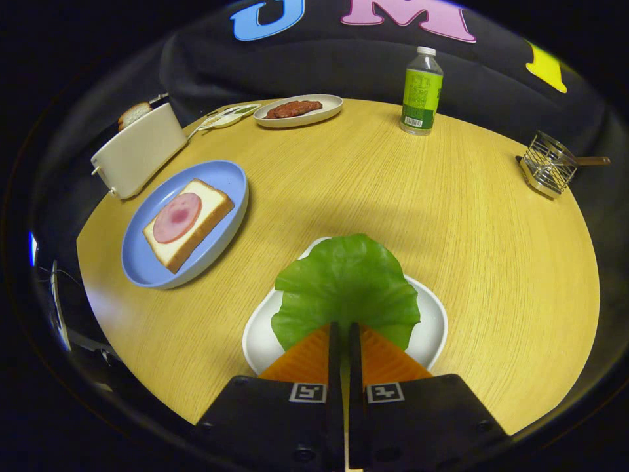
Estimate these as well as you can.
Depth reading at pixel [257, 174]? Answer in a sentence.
Along the camera's viewing axis, pixel [257, 174] is 30.7 cm out.

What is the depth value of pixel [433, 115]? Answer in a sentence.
Pixel [433, 115] lies at roughly 27.4 cm from the camera.

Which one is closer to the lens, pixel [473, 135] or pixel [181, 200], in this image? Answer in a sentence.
Comparing pixel [473, 135] and pixel [181, 200], the smaller distance from the camera belongs to pixel [181, 200].

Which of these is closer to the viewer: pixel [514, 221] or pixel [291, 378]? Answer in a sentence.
Of pixel [514, 221] and pixel [291, 378], nearest the camera position is pixel [291, 378].

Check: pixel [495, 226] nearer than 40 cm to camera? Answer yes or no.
yes

